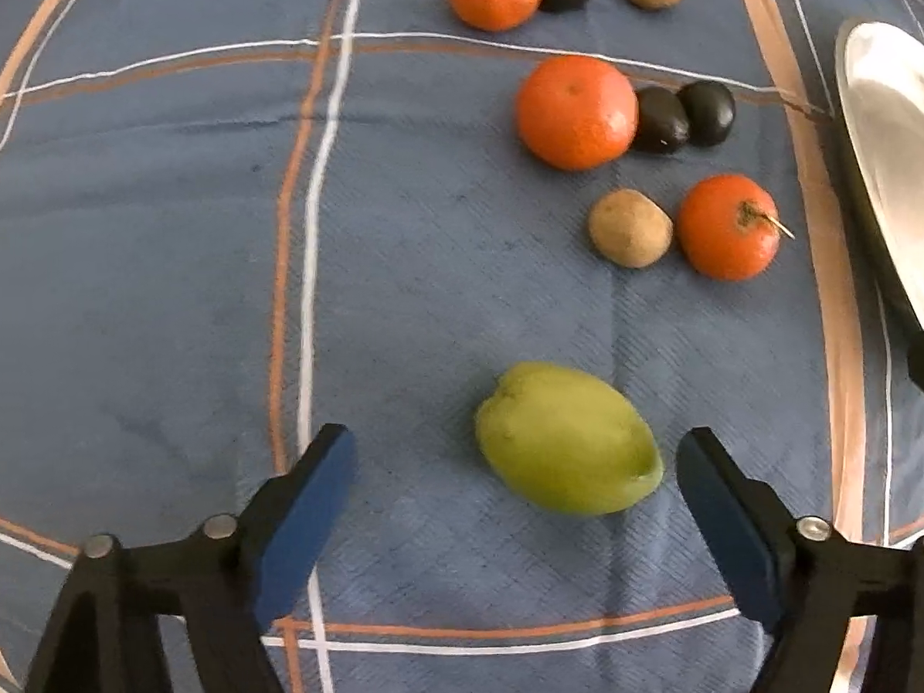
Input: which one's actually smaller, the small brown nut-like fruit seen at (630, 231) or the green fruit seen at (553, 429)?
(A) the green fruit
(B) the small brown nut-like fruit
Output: B
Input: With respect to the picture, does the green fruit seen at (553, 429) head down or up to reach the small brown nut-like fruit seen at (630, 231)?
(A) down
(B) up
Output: B
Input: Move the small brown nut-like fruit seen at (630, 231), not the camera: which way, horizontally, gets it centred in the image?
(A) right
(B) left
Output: B
